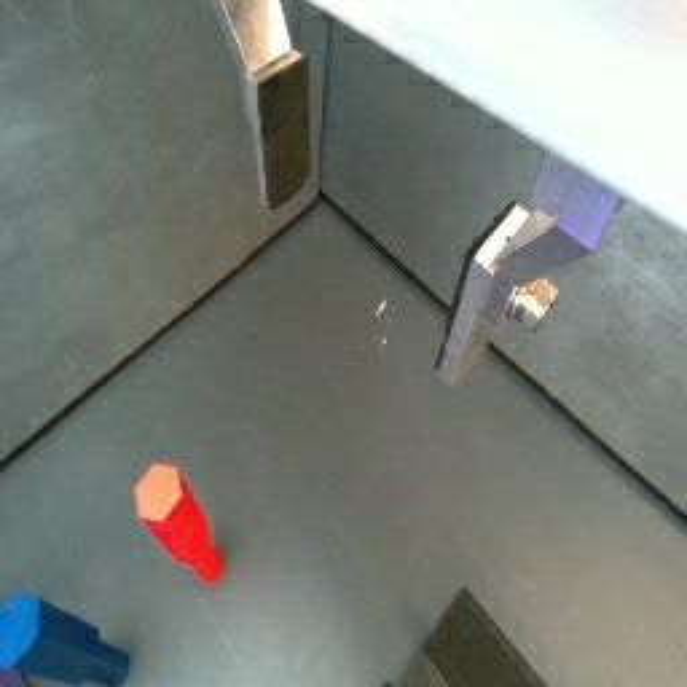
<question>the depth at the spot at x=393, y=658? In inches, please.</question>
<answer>9.9 inches</answer>
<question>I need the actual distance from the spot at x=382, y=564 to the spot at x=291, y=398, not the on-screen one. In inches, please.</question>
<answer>4.6 inches</answer>
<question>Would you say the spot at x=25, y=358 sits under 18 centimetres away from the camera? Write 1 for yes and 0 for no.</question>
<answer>0</answer>
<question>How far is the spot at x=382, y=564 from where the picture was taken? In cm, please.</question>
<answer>27.7 centimetres</answer>
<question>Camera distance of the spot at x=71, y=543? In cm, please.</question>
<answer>28.4 centimetres</answer>
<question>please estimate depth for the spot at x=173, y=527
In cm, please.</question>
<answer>19.8 centimetres</answer>
